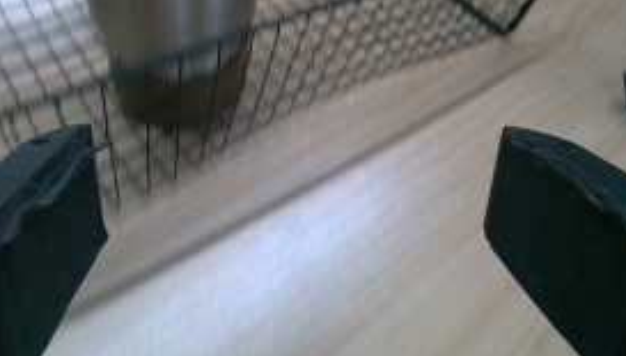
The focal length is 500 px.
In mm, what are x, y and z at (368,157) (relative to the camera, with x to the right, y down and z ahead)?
(26, -10, 249)

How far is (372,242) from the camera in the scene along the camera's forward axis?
222 millimetres

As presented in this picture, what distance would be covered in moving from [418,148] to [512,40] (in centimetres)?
12.7

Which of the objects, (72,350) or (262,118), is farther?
(262,118)

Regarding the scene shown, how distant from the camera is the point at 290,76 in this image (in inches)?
10.62

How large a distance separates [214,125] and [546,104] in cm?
19.4

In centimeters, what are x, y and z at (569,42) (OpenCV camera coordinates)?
(16.8, -9.0, 34.2)

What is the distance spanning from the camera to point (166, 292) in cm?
19.0

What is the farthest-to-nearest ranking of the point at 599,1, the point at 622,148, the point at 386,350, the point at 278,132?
the point at 599,1, the point at 622,148, the point at 278,132, the point at 386,350

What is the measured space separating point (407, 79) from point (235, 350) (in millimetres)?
179

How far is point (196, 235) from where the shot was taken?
206 millimetres

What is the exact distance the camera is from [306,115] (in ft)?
0.841

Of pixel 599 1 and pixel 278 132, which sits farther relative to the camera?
pixel 599 1

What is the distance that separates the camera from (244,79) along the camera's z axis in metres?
0.238

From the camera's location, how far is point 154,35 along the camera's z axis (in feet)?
0.585

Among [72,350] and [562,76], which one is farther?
[562,76]

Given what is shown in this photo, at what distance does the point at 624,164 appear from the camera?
28.3 cm

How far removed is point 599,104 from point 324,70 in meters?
0.166

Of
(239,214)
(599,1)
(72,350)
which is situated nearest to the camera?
(72,350)

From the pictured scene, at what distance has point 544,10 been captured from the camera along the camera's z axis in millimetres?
358

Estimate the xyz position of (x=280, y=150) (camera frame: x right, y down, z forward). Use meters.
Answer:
(-0.016, -0.013, 0.241)

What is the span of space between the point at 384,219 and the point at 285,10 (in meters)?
0.150

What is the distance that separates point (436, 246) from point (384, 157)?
0.168 ft
